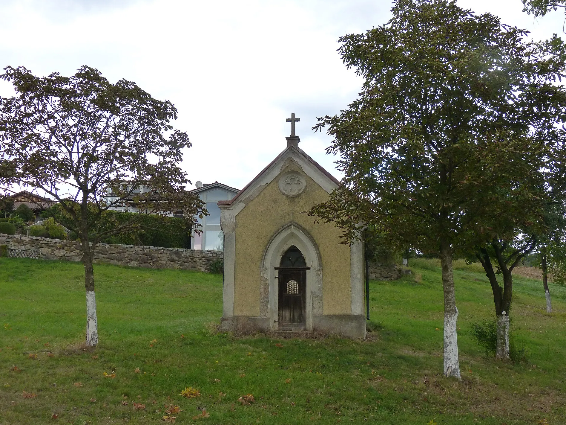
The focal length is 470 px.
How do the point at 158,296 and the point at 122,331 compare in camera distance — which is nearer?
the point at 122,331

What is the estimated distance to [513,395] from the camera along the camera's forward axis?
8.75 metres

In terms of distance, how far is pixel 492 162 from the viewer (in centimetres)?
745

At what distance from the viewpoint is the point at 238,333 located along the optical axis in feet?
41.0

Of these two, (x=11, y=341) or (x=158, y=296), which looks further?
(x=158, y=296)

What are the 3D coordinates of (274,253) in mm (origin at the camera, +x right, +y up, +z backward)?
(-239, -1180, -13411)

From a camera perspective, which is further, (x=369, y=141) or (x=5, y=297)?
(x=5, y=297)

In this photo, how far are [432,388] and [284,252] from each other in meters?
6.03

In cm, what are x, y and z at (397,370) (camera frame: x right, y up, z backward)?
(241, -332, -988)

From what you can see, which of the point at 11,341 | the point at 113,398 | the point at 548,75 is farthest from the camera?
the point at 11,341

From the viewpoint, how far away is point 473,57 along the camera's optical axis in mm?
8213

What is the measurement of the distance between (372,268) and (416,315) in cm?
840

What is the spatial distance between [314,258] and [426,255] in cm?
319

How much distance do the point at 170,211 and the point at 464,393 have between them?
24.1ft

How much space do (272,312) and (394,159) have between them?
6188 millimetres

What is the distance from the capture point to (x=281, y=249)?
13.6m

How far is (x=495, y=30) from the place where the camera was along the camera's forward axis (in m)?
9.05

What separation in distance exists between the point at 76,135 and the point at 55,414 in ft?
20.0

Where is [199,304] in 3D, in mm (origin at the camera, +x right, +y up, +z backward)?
(-3225, -3537, -18092)

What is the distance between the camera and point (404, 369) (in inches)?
396

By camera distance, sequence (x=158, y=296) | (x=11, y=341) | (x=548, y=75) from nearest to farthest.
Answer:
(x=548, y=75)
(x=11, y=341)
(x=158, y=296)

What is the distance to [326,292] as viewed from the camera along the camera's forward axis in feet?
42.1

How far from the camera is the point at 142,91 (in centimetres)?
1082
